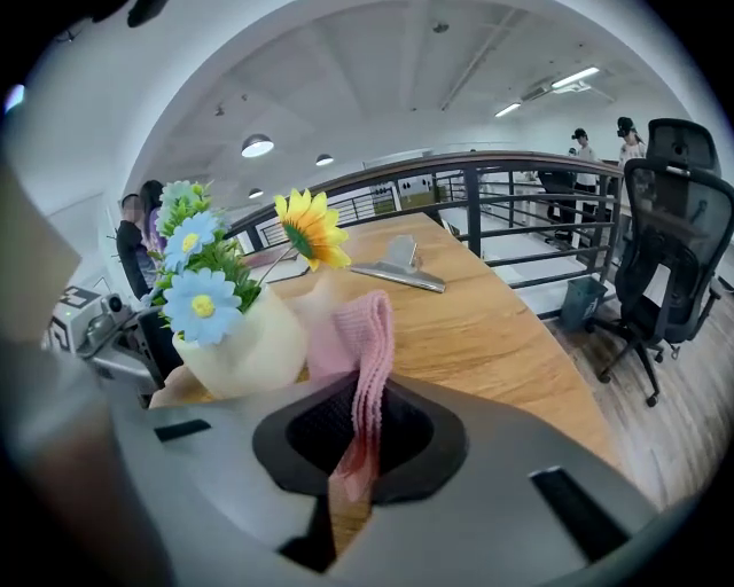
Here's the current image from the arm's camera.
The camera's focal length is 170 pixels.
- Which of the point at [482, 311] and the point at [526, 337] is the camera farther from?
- the point at [482, 311]
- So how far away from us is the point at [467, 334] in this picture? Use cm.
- ~14.4 cm
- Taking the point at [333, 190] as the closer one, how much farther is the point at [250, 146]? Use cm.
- ~98.5 cm
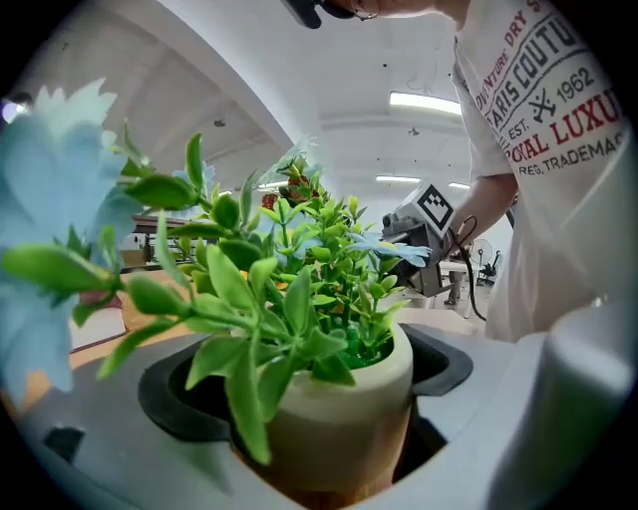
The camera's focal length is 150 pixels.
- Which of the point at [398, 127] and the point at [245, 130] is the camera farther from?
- the point at [245, 130]
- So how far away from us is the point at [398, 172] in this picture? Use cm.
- ~393.4 cm
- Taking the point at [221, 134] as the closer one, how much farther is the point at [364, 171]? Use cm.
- ~154.9 cm
